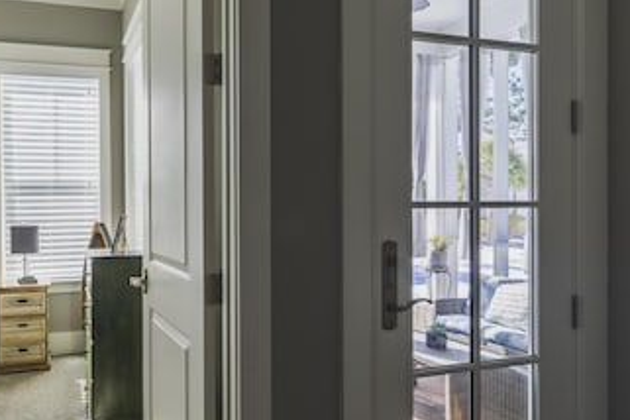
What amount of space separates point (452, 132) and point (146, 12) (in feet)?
4.26

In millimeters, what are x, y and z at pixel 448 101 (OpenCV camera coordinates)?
(383, -324, 1800)

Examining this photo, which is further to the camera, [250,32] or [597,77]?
[597,77]

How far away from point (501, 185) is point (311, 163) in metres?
0.66

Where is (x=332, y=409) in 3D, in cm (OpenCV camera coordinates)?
(4, 54, 158)

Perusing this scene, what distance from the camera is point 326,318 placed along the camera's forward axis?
1575 mm

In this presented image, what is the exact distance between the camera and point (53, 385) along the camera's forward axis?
378cm

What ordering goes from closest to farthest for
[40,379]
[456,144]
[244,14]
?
[244,14] < [456,144] < [40,379]

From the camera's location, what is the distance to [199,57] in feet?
5.39

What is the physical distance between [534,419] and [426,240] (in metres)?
0.69

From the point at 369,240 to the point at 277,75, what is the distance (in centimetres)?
51

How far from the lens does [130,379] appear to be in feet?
9.93

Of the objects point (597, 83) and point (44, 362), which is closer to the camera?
point (597, 83)

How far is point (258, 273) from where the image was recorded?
1.47 meters

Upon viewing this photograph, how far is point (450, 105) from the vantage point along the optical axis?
1803 mm

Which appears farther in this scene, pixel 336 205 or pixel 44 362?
pixel 44 362

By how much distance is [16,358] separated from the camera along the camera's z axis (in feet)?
13.2

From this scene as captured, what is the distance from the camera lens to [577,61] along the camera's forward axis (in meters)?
2.00

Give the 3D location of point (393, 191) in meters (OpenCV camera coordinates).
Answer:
(0.21, -0.05, 1.69)

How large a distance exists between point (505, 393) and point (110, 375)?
203 centimetres

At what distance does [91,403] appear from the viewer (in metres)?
2.99

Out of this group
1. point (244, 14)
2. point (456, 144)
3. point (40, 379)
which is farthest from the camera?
point (40, 379)

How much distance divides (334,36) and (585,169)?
3.18 ft
